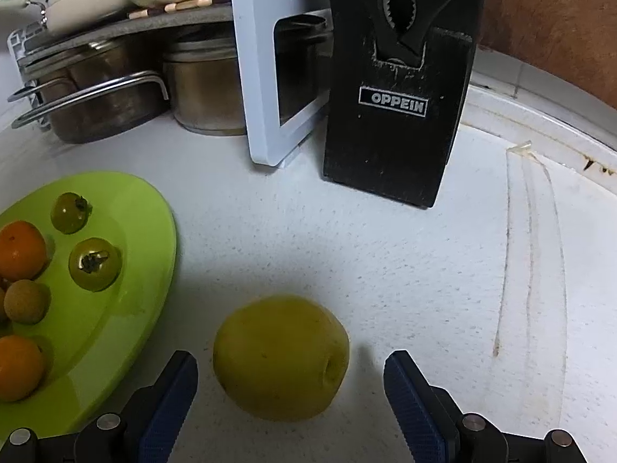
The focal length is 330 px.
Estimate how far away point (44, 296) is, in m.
0.161
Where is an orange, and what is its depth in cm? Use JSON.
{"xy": [21, 379], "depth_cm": 11.4}
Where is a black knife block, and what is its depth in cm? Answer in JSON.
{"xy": [394, 48], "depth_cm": 15.1}
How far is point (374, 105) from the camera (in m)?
0.179
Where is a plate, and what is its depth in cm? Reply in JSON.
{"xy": [90, 335], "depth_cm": 15.0}
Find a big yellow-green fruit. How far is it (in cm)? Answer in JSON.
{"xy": [281, 352], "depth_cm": 10.4}
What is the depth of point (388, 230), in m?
0.200
